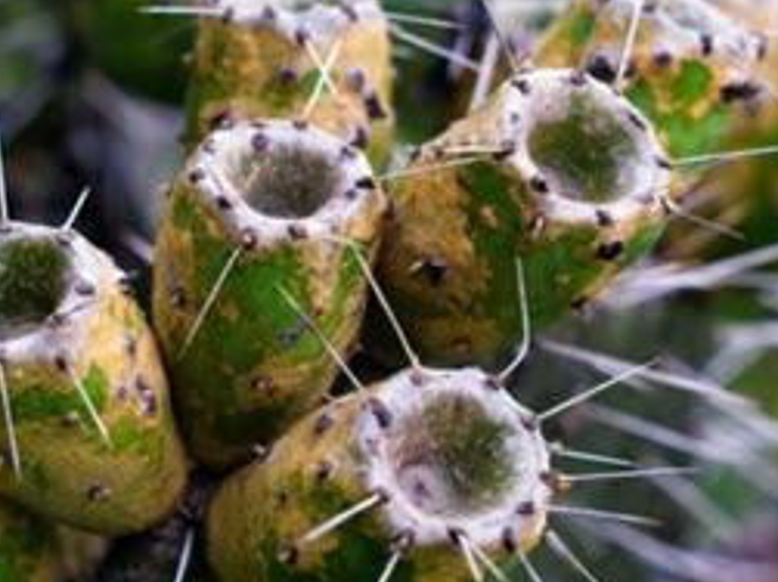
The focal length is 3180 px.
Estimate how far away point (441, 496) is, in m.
0.364
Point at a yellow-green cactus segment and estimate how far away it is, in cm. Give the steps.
Pixel: (261, 280)
Opposite edges: (218, 465), (299, 125)
Span in pixels = sqrt((299 - 218)^2 + (465 - 125)^2) = 350 px
True span: about 4.2 cm
Distance = focal length * true span / span in pixels = 3180 * 4.2 / 350 = 38.2 cm
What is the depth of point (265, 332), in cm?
38.0
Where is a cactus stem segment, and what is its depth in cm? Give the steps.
Pixel: (382, 499)
Opposite edges: (215, 571), (540, 438)
Span in pixels = sqrt((540 - 215)^2 + (571 - 438)^2) = 351 px
True span: about 4.0 cm
Distance = focal length * true span / span in pixels = 3180 * 4.0 / 351 = 36.2 cm
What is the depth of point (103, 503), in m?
0.390
